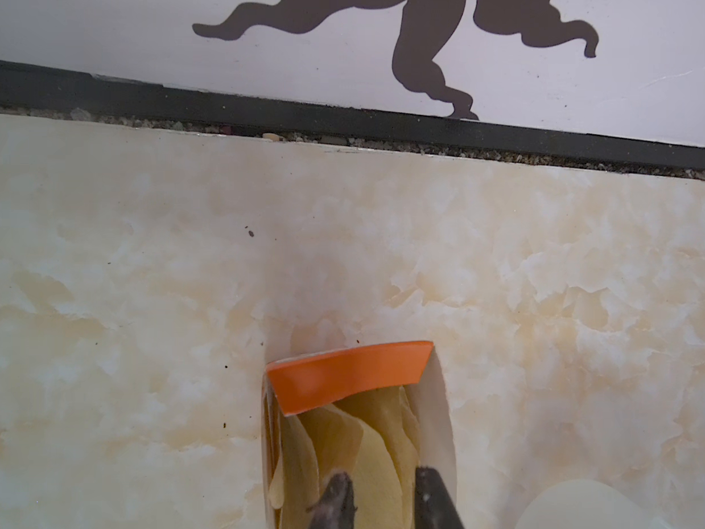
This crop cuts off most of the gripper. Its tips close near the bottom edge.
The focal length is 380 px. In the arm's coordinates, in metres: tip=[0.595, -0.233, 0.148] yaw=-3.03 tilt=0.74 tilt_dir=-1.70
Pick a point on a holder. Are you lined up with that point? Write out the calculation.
Holder: pixel (347, 374)
Where the gripper would land if it went straight down: (330, 434)
Offset right in the picture ≈ -0.006 m (measured in the arm's xy plane; from this camera angle, the point appears right of the landing spot)
Offset up in the picture ≈ 0.029 m
Picture right, in the arm's axes = (cos(yaw), sin(yaw)) = (cos(-3.03), sin(-3.03)) = (-0.994, -0.111)
Picture up, in the arm's axes = (-sin(yaw), cos(yaw)) = (0.111, -0.994)
Move = offset right · picture right + offset up · picture up = -0.006 · (-0.994, -0.111) + 0.029 · (0.111, -0.994) = (0.009, -0.028) m
New position = tip + move = (0.595, -0.233) + (0.009, -0.028) = (0.604, -0.261) m
Distance to move = √(0.009² + (-0.028)²) = 0.029 m
Lined up (within 0.02 m)? 0.029 ≥ 0.02, so no
